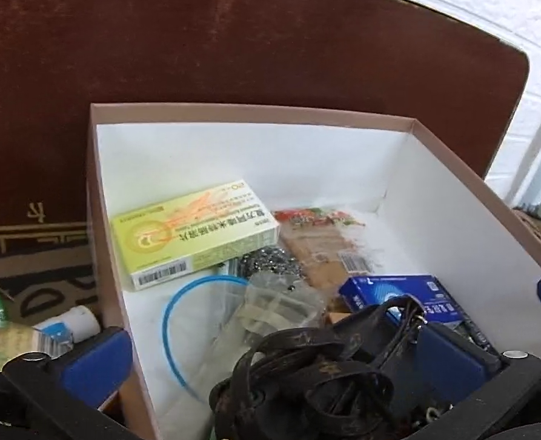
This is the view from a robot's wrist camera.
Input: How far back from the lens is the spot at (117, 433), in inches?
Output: about 2.7 inches
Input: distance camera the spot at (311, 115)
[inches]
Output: about 14.7 inches
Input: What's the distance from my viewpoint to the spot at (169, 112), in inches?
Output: about 12.5 inches
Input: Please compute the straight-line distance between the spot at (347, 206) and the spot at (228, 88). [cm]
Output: about 18.8 centimeters
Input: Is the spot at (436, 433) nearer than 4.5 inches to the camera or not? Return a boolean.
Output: true
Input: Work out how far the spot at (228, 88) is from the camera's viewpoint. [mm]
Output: about 343 millimeters
